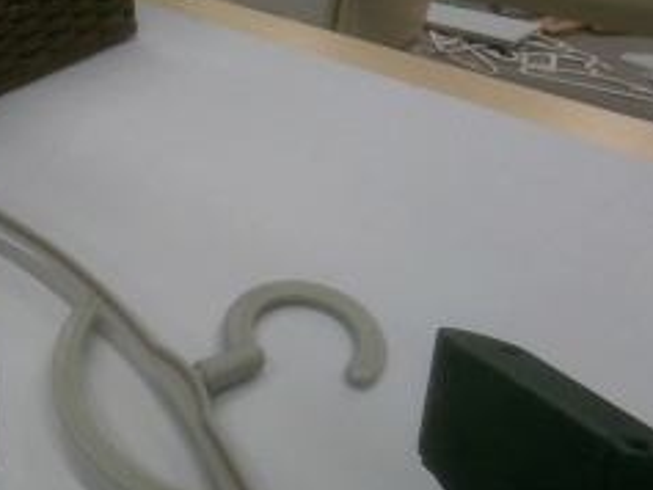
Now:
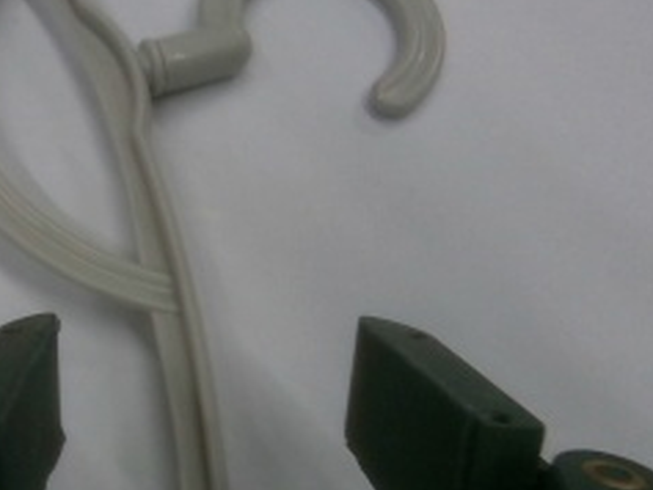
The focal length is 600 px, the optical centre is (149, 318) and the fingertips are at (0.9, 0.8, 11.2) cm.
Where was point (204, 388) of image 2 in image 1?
out of view
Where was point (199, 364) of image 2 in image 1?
out of view
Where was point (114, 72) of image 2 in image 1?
[182, 383]
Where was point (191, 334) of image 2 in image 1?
out of view
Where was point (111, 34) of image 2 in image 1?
[175, 359]
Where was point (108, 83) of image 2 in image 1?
[180, 390]
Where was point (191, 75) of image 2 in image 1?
[230, 378]
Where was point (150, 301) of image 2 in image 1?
out of view
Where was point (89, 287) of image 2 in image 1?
out of view
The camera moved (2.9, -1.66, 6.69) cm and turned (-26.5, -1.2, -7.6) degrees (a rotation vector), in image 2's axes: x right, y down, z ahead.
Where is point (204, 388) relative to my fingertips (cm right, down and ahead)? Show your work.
Match in image 1: out of view, so can't triangulate
Depth by eye: about 12.0 cm
Right of the camera = (x - centre x) * depth / focal length = (204 - 149) * 12.0 / 600 = 1.1 cm
Down from the camera = (y - centre y) * depth / focal length = (388 - 318) * 12.0 / 600 = 1.4 cm
From the fingertips = (right, down, depth) - fingertips = (1.1, 1.4, 12.0) - (0.9, 0.8, 11.2) = (0.2, 0.6, 0.8) cm
Between the fingers? maybe
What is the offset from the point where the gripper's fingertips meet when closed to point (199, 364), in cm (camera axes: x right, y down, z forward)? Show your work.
Match in image 1: out of view, so can't triangulate
Depth by eye: about 12.2 cm
Right of the camera = (x - centre x) * depth / focal length = (199 - 149) * 12.2 / 600 = 1.0 cm
Down from the camera = (y - centre y) * depth / focal length = (364 - 318) * 12.2 / 600 = 0.9 cm
From the fingertips = (right, down, depth) - fingertips = (1.0, 0.9, 12.2) - (0.9, 0.8, 11.2) = (0.1, 0.1, 1.0) cm
Between the fingers? maybe
